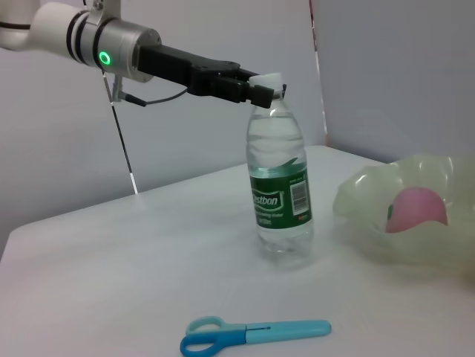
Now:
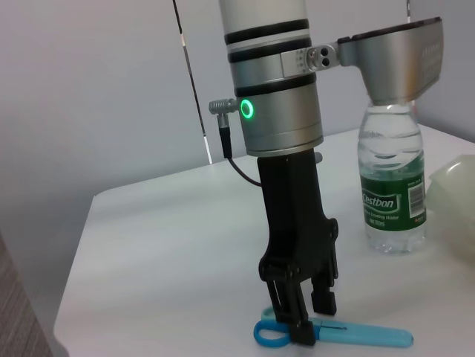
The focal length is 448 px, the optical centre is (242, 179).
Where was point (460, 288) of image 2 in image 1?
[371, 283]
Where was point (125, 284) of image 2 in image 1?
[46, 315]
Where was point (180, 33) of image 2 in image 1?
hidden
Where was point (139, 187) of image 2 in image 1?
[60, 221]
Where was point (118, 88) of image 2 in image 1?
[35, 121]
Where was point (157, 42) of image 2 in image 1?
[76, 74]
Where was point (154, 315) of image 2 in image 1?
[78, 341]
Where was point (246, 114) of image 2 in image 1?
moved
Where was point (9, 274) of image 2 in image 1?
out of view
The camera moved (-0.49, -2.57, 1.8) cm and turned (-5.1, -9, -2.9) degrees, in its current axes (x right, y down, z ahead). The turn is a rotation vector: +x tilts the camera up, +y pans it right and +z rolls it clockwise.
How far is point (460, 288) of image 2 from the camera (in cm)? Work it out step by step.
Match in image 1: (371, 283)
Lens distortion: small
Corrected for the turn = (371, 283) rotated by (5.1, 9, 2.9) degrees = (444, 255)
Disparity in y = 255 - 288 = -33 px
Pixels from centre = 255 - 179 = 76 px
Depth = (focal length × move down - pixels from centre × move ahead) / disparity = (448 × (-2.57) - 76 × 1.8) / (-33) = (-1151.36 - 136.8) / (-33) = -1288.16 / (-33) = 39.0 cm
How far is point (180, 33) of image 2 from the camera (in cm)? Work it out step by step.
Match in image 1: hidden, so can't triangulate
Estimated depth ≈ 77.0 cm
